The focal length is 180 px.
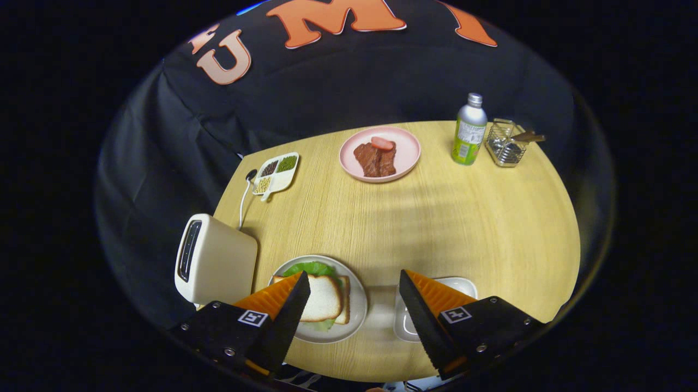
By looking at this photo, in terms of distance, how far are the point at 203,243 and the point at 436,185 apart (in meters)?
0.491

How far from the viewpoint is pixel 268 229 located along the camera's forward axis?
1.345 feet

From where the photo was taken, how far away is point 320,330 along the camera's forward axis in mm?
239

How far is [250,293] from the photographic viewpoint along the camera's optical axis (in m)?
0.314

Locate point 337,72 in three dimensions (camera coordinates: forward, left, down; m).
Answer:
(0.424, 0.052, -0.486)

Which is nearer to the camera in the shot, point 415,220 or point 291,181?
point 415,220

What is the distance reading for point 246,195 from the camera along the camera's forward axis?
1.698 feet

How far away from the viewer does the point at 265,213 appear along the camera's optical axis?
1.462ft

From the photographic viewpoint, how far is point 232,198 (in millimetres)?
539

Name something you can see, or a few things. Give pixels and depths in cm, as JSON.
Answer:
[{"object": "counter", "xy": [463, 228], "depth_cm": 28.6}]

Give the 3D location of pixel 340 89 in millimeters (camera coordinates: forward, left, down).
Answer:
(491, 47, -448)

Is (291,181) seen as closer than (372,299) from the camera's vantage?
No

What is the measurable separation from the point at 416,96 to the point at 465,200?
0.422m

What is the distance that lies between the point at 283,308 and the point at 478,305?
0.113 meters

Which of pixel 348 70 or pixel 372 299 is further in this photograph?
pixel 348 70

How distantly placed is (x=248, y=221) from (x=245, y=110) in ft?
2.147

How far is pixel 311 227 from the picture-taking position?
15.03 inches

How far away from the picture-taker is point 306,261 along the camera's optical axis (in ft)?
1.023
